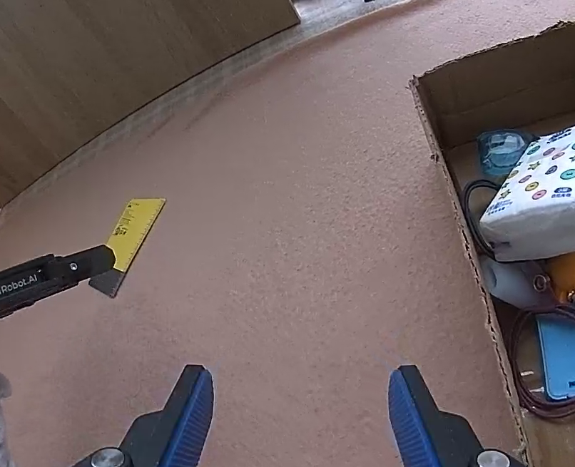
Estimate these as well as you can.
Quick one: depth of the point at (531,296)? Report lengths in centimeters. About 18.3 centimeters.
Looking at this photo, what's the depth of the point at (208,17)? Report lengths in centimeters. About 43.5 centimeters.
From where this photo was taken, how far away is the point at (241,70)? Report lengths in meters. About 0.422 meters.
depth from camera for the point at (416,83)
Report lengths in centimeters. About 22.0 centimeters.
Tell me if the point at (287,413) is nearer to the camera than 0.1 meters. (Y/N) N.
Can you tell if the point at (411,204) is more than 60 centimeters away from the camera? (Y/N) N.
